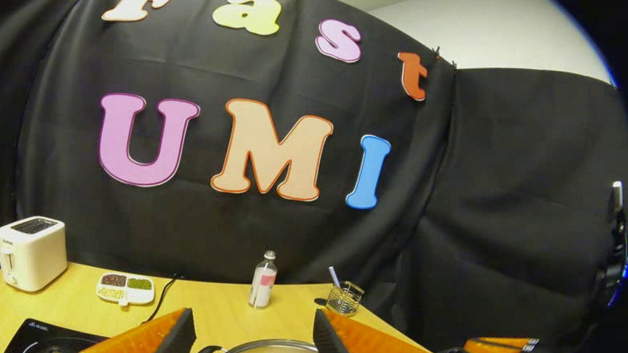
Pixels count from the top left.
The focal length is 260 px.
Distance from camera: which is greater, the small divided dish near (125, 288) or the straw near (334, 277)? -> straw
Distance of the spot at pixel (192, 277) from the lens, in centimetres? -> 65.4
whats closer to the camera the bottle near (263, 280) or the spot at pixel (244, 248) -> bottle near (263, 280)
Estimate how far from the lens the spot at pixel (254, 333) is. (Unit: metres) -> 0.469
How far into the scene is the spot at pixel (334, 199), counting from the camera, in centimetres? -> 79.5
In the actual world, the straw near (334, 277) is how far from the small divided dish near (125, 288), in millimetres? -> 581
